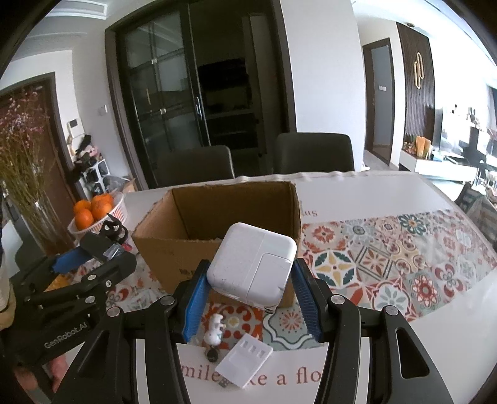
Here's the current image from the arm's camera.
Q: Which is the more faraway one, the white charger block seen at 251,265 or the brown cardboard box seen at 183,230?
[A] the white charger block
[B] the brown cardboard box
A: B
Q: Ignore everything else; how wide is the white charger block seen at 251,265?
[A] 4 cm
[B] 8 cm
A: A
